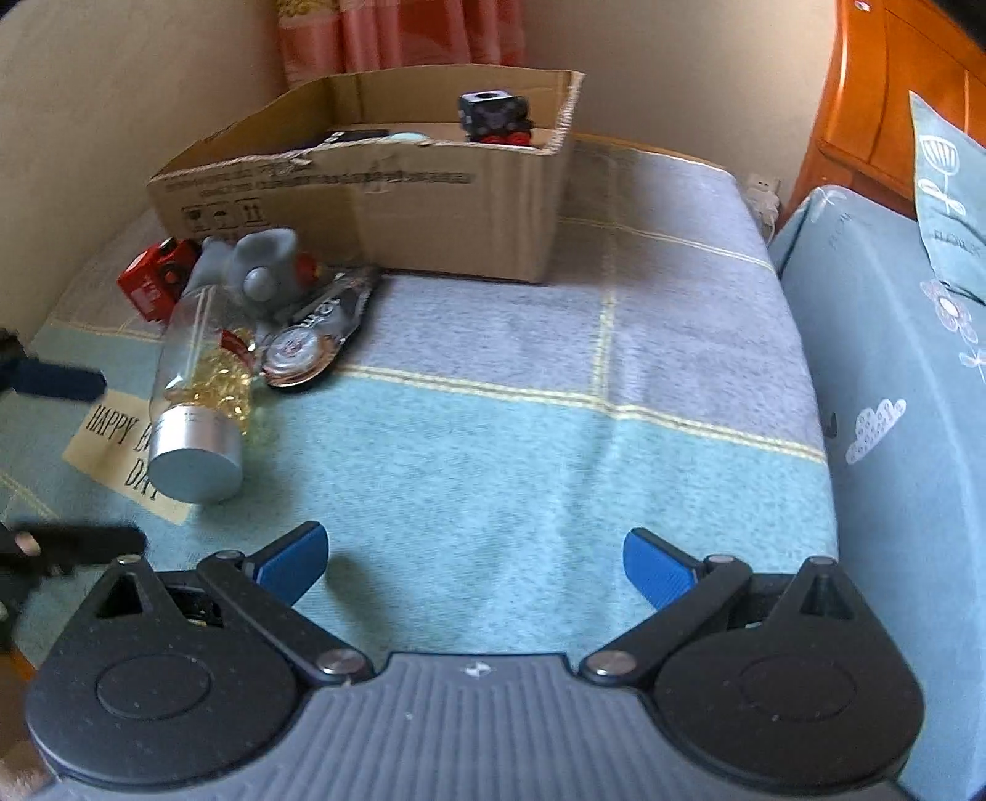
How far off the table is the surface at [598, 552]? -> It's 0 centimetres up.
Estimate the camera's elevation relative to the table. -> The camera is at 15 centimetres.
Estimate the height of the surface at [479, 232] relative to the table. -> It's 3 centimetres up.
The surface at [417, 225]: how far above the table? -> Its height is 3 centimetres.
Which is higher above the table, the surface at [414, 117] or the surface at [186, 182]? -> It's the surface at [186, 182].
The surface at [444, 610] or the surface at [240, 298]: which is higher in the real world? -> The surface at [240, 298] is higher.
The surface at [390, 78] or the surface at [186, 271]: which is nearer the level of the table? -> It's the surface at [186, 271].
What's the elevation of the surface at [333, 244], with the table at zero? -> Its height is 2 centimetres.
